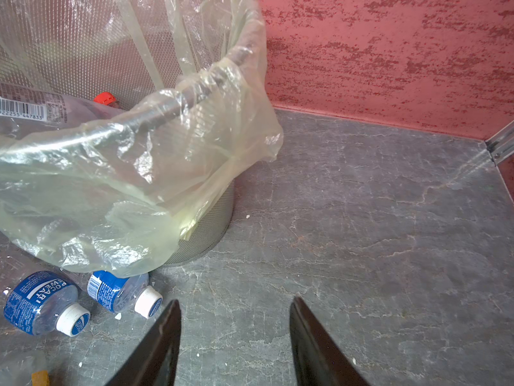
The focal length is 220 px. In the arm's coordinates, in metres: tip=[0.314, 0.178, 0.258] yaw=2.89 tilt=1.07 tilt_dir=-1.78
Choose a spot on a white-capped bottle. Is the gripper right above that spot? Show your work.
White-capped bottle: pixel (25, 291)
Spot straight below the gripper: (241, 334)
Error right in the image ≈ -0.270 m
Error up in the image ≈ 0.041 m
Image right, in the arm's axes = (cos(yaw), sin(yaw)) = (cos(2.89), sin(2.89)) = (-0.969, 0.249)
Image up, in the arm's axes = (-sin(yaw), cos(yaw)) = (-0.249, -0.969)
Move = error right × image right + error up × image up = -0.270 × (-0.969, 0.249) + 0.041 × (-0.249, -0.969) = (0.251, -0.107) m
Goal = tip + move = (0.314, 0.178) + (0.251, -0.107) = (0.565, 0.071) m
Length of the move = √(0.251² + (-0.107)²) = 0.273 m
Lined up (within 0.02 m)? 0.273 ≥ 0.02, so no
